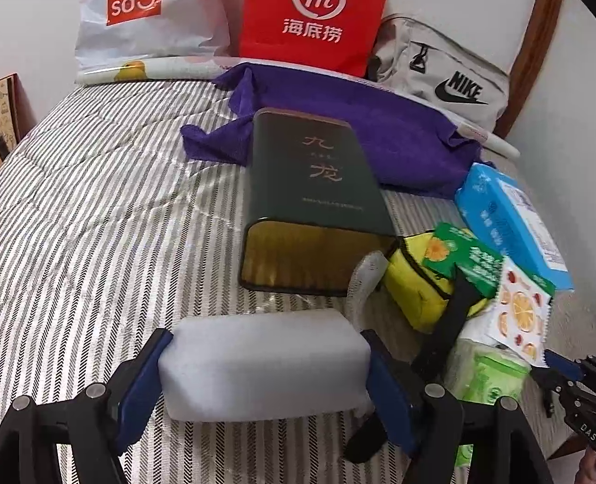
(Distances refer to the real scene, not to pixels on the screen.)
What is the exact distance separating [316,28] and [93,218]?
1.415ft

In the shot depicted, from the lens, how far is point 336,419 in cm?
13.1

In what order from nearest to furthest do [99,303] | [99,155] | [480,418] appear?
[480,418] < [99,303] < [99,155]

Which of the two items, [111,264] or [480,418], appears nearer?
[480,418]

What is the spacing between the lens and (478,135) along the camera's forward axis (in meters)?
0.465

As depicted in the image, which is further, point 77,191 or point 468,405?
point 77,191

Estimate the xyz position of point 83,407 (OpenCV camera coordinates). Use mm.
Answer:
(-58, 46, 52)

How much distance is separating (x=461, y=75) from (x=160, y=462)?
0.666m

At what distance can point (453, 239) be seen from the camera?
19.5cm

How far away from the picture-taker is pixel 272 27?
36.4cm

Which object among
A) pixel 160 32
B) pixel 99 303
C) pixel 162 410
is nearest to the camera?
pixel 162 410

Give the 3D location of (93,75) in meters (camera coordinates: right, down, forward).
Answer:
(-0.296, -0.263, 0.291)

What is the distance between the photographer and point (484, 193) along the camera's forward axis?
246 mm

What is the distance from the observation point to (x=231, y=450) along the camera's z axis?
0.109 m

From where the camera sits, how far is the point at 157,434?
0.104 metres

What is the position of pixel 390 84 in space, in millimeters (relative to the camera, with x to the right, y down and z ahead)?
(181, -294, 456)

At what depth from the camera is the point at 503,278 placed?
6.17 inches

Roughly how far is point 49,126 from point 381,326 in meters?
0.424

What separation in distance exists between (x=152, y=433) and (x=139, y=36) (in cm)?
45.5

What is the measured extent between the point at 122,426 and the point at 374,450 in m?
0.129

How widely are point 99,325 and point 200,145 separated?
0.167 meters

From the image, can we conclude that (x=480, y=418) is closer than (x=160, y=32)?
Yes

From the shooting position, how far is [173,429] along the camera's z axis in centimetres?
10.8
